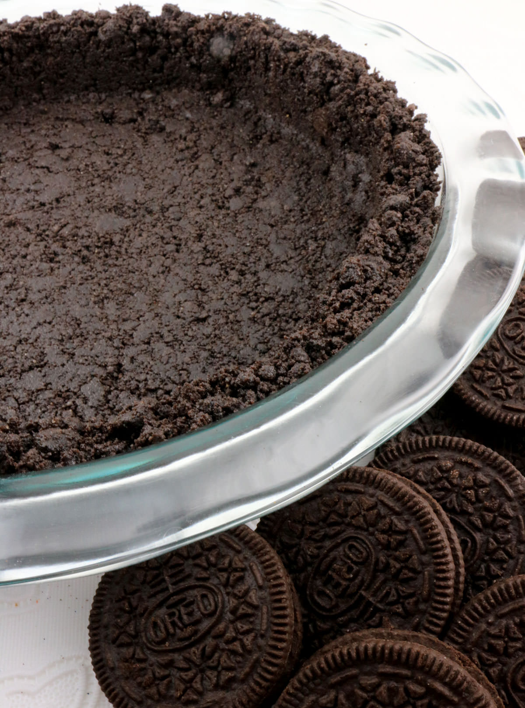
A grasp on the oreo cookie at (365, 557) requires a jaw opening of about 42 mm.
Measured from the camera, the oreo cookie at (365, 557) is 209 mm away.
